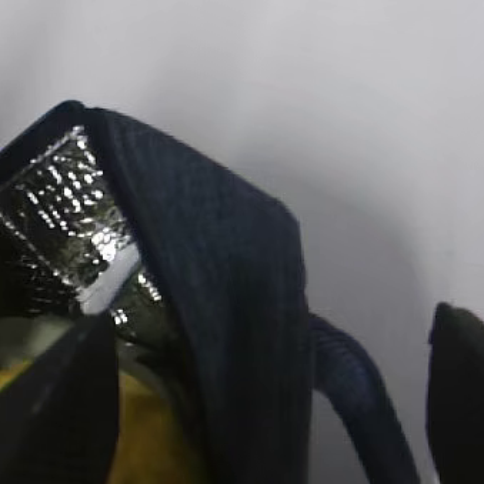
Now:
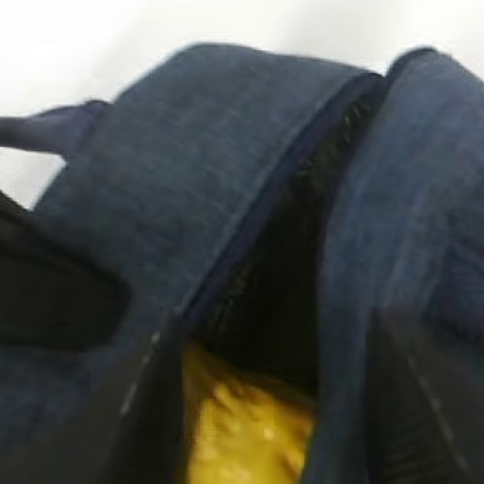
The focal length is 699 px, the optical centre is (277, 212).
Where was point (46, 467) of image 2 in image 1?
on the gripper
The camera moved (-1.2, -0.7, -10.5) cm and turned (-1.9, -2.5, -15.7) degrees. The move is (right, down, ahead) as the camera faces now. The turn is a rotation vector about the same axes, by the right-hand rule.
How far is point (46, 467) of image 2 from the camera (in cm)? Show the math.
Same point in image 1: it moves with the camera, so can't triangulate
Depth by eye ~ 7.4 cm
